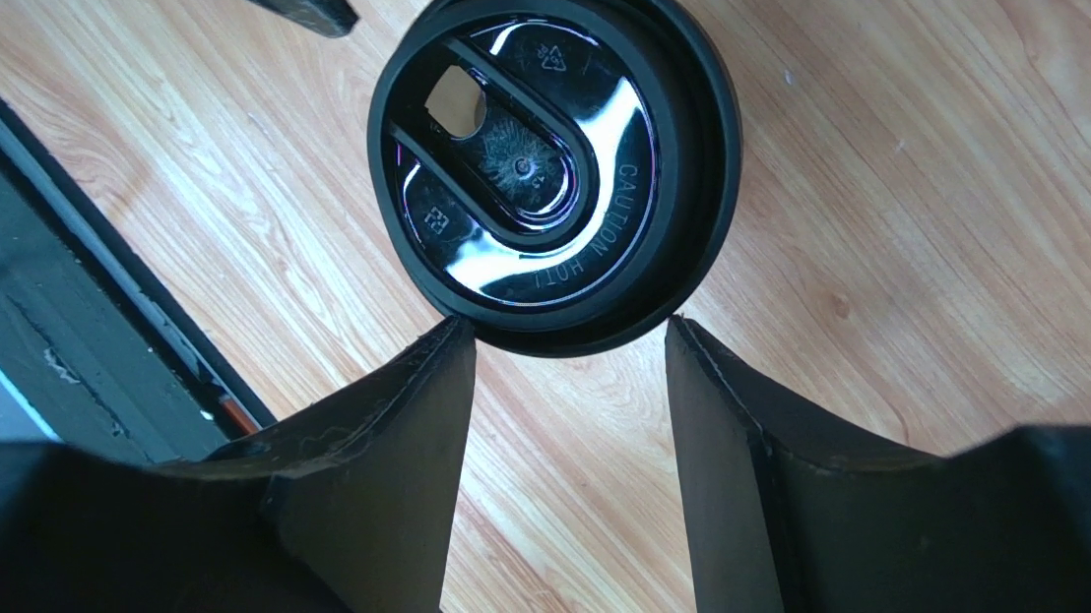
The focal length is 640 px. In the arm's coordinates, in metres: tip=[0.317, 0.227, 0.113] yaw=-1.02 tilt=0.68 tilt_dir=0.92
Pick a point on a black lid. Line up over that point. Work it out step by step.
Black lid: pixel (557, 208)
Spot straight below the gripper: (566, 329)
Offset right in the picture ≈ 0.001 m
Offset up in the picture ≈ 0.030 m
Picture right, in the arm's axes = (cos(yaw), sin(yaw)) = (cos(-1.02), sin(-1.02)) = (0.523, -0.852)
Picture up, in the arm's axes = (-sin(yaw), cos(yaw)) = (0.852, 0.523)
Move = offset right × picture right + offset up × picture up = 0.001 × (0.523, -0.852) + 0.030 × (0.852, 0.523) = (0.026, 0.015) m
Target = tip + move = (0.317, 0.227) + (0.026, 0.015) = (0.343, 0.242) m
Length of the move = √(0.026² + 0.015²) = 0.030 m
Lined up before moving (within 0.02 m)? 0.030 ≥ 0.02, so no
